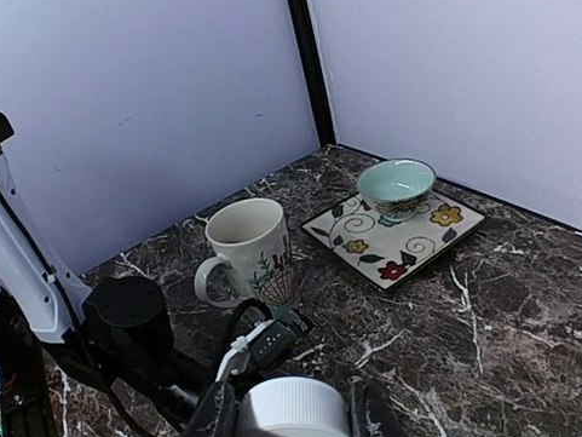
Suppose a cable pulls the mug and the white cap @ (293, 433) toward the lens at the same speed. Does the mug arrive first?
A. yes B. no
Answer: B. no
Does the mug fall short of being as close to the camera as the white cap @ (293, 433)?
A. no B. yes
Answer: B. yes
